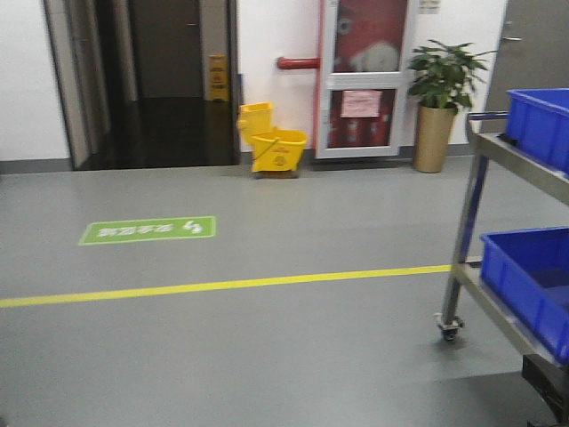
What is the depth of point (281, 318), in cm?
195.6
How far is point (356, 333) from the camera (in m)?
1.89
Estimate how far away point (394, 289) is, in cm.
216.5
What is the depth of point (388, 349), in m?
1.78
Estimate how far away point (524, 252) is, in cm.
160.2
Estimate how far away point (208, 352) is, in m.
1.78
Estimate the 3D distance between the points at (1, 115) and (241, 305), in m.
2.50
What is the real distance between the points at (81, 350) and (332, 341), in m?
1.04
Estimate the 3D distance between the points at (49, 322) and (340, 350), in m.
1.26
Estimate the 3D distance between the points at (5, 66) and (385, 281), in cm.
299.6
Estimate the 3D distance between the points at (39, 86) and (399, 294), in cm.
295.4
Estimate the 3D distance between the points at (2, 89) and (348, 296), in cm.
290.7
